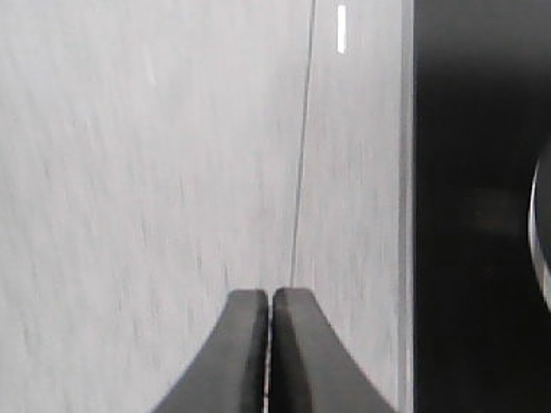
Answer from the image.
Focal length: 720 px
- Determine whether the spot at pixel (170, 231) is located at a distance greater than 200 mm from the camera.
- yes
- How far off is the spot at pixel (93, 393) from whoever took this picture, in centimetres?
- around 32.8 cm
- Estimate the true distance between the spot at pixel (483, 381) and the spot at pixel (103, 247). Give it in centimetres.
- around 19.1 cm
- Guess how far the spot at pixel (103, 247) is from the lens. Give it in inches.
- around 14.2 in
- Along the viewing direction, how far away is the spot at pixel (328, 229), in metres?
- around 0.369 m
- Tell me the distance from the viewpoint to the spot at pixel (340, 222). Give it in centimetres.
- around 37.1 cm
